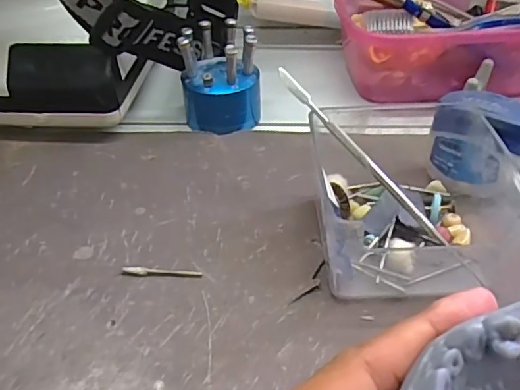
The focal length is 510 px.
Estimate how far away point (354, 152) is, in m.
0.27
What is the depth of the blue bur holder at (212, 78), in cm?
37.8
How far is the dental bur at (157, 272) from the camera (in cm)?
27.5
